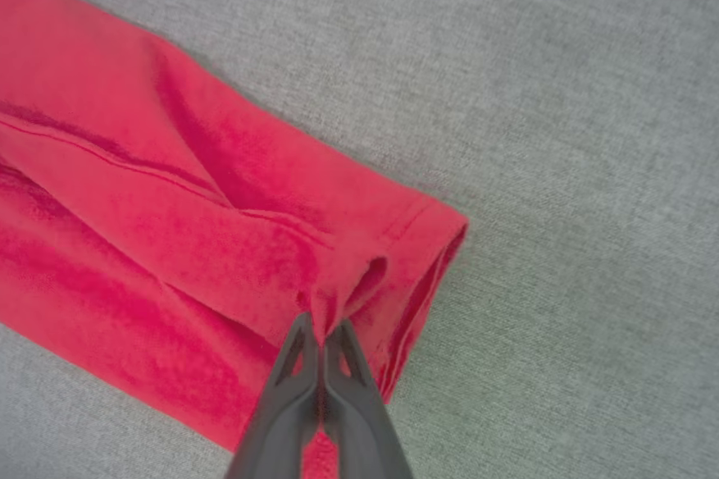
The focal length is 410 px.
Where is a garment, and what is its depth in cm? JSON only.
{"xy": [120, 229], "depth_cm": 15.3}
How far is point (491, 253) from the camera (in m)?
0.14
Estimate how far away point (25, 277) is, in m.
0.17
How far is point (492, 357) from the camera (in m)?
0.14
